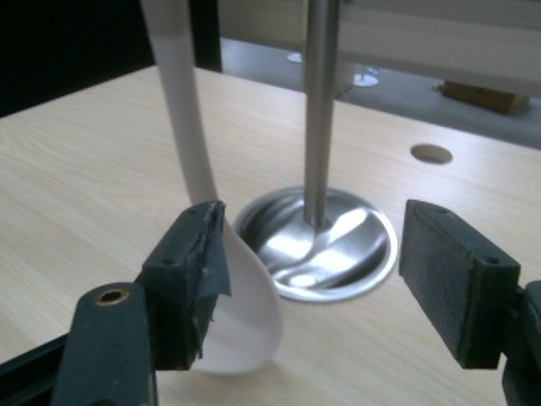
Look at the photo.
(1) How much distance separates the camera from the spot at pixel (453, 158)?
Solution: Roughly 0.435 m.
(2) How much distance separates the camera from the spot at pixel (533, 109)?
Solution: Roughly 2.082 m.
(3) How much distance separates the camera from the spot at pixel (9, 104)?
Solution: Roughly 0.724 m.
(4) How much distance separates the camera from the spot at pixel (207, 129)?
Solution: Roughly 0.499 m.
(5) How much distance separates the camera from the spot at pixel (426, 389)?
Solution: Roughly 0.224 m.
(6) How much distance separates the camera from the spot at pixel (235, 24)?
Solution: Roughly 1.795 m.
